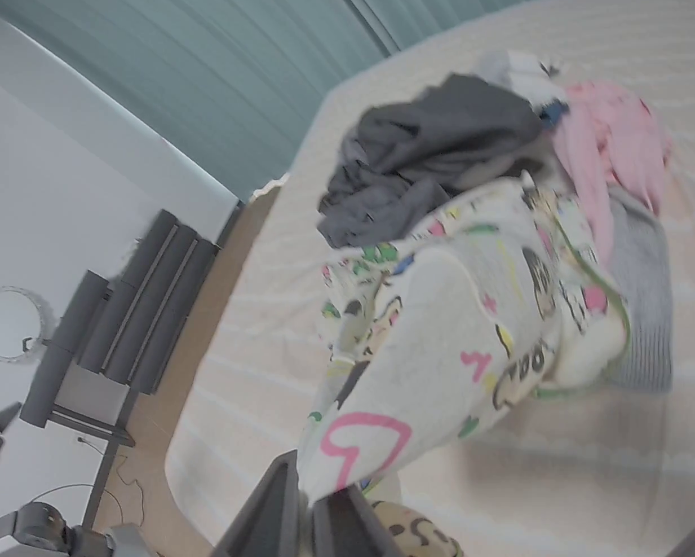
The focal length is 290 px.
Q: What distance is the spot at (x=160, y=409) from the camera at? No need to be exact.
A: About 1.46m
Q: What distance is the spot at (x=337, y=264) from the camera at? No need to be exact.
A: About 0.40m
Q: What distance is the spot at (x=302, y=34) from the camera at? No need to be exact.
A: About 1.14m
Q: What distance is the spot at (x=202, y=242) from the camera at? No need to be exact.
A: About 2.02m
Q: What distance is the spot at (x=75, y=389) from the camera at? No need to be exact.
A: About 1.33m
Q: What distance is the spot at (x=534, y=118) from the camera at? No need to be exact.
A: About 0.27m
